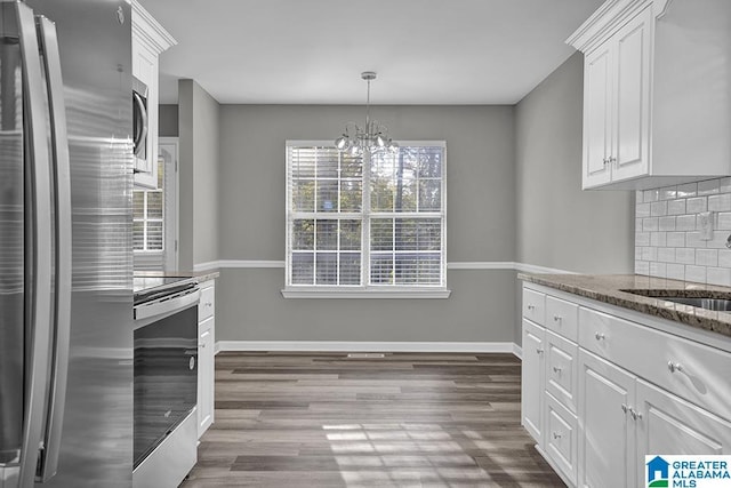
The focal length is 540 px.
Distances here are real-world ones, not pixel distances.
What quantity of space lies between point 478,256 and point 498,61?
2.06 meters

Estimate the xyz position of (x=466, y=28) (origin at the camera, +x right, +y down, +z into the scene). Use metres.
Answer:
(0.65, -1.38, 3.46)

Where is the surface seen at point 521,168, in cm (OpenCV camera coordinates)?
(151, -73, 523)

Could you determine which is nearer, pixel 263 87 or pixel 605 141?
pixel 605 141

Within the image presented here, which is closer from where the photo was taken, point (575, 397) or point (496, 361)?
point (575, 397)

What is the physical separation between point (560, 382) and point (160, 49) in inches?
109

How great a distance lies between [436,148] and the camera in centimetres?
546

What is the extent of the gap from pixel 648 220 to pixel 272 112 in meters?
3.71

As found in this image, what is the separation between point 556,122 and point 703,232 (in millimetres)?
2028

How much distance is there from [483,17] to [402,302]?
2965 millimetres

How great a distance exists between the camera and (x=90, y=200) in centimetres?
124

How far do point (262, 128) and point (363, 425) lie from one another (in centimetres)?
328

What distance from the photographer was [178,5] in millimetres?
3152

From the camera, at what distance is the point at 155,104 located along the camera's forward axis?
3.05 m

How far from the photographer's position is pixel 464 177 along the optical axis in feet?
18.0

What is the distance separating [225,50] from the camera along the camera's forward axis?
3.92m

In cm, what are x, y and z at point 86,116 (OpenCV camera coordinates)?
(-63, -29, 122)

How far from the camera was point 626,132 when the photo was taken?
2.55 meters

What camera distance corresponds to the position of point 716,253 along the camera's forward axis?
2445mm

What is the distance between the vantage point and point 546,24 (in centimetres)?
340

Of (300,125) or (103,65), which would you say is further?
(300,125)

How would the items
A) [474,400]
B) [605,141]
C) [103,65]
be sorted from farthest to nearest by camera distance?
[474,400], [605,141], [103,65]

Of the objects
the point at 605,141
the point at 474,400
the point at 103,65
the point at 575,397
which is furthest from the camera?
the point at 474,400
